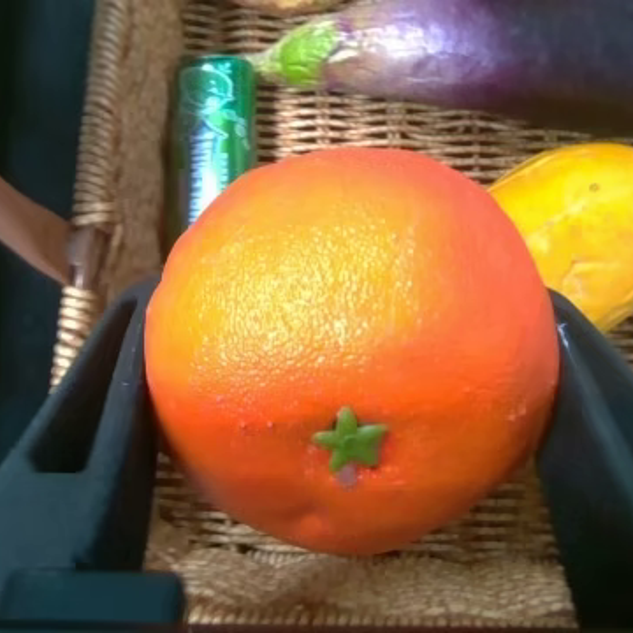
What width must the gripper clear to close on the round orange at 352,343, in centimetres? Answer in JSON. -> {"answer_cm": 6.6}
